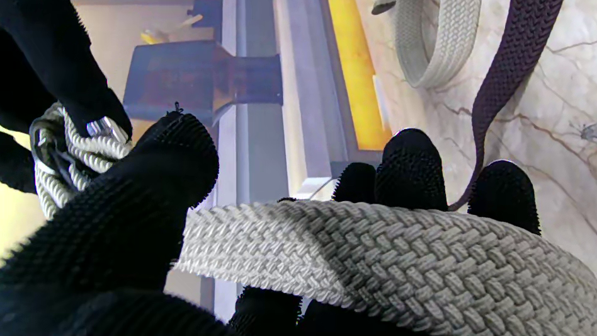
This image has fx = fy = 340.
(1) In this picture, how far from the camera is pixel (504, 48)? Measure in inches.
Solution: 8.9 in.
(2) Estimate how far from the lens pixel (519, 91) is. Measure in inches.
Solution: 9.2 in.
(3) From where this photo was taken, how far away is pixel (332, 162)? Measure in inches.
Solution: 21.0 in.
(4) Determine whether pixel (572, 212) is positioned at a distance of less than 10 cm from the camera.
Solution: No.
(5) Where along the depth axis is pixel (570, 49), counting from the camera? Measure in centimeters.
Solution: 18.4 cm.
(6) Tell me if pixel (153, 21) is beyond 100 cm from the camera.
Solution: No.
